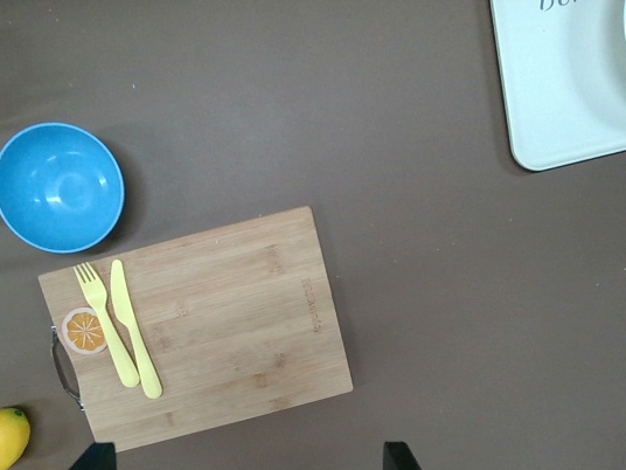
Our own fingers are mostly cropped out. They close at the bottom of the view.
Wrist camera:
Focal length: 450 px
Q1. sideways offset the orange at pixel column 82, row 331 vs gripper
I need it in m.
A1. Left by 0.225 m.

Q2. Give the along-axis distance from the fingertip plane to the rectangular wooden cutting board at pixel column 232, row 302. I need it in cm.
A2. 38.3 cm.

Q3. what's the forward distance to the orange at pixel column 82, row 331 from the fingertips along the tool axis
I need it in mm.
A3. 371 mm.

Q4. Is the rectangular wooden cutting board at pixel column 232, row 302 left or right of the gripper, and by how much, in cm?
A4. Left by 4.6 cm.

